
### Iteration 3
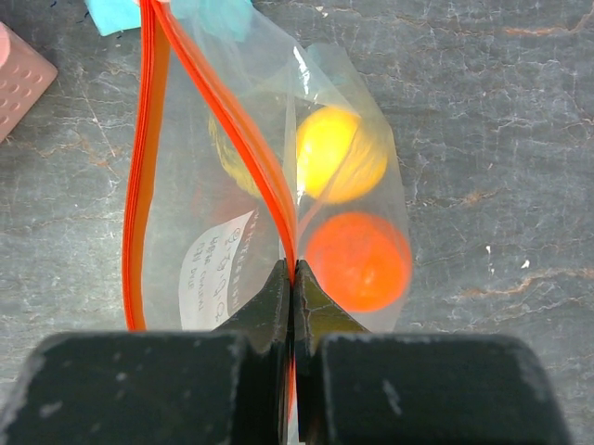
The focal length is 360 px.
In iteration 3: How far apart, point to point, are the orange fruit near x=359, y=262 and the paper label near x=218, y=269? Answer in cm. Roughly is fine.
~14 centimetres

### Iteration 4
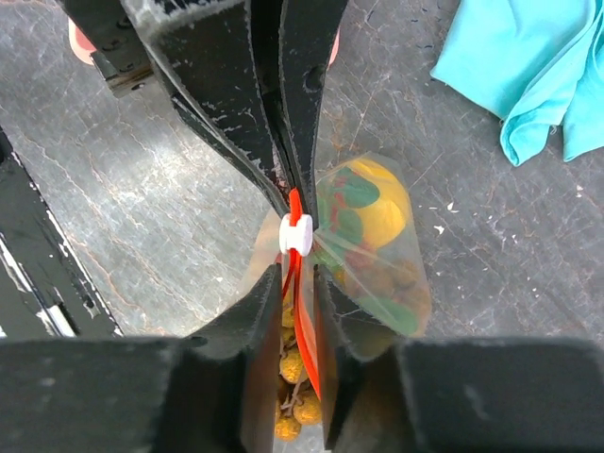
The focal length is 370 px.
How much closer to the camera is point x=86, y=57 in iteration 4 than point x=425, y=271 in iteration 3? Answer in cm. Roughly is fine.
9 centimetres
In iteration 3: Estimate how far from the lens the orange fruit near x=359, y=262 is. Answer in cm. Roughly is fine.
~35 centimetres
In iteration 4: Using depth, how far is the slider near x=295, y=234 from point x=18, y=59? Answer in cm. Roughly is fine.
~40 centimetres
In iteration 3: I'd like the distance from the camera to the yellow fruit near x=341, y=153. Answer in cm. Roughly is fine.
~32 centimetres
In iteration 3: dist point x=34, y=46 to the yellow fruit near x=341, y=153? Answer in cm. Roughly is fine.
~28 centimetres
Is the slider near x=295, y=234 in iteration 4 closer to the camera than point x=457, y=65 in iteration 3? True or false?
true
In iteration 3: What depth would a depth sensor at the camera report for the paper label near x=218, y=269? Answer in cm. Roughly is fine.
~35 centimetres
